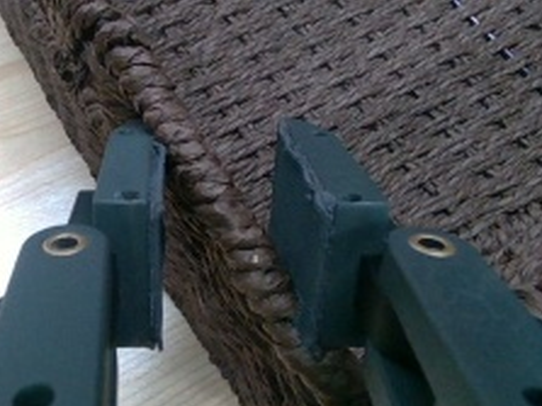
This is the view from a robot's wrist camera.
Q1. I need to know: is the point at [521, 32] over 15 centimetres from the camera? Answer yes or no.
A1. yes

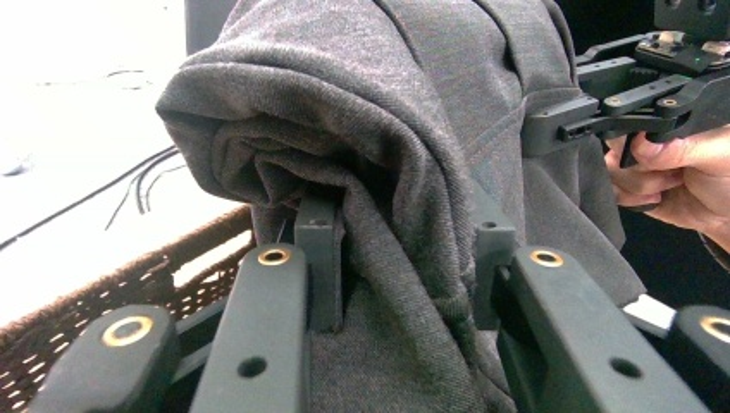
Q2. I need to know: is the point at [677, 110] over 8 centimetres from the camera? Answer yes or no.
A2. yes

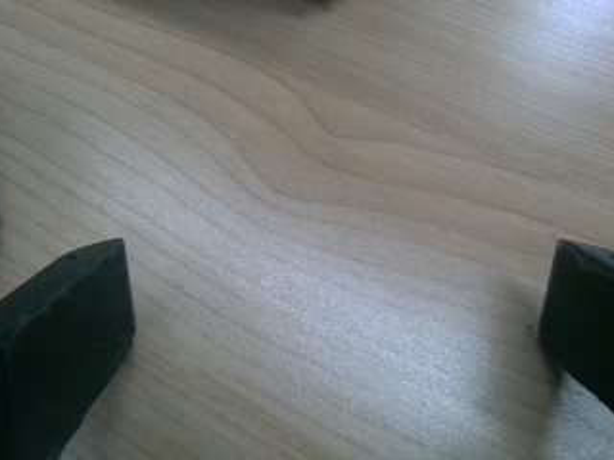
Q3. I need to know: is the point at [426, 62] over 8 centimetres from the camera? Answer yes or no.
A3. yes

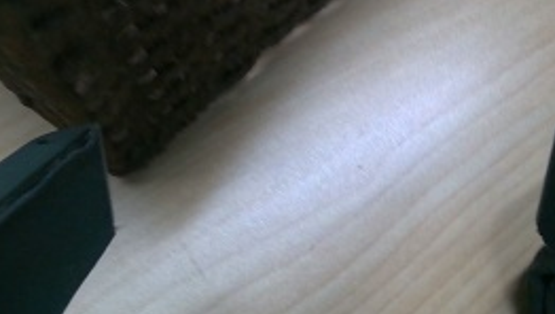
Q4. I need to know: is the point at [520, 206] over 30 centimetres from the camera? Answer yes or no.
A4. no

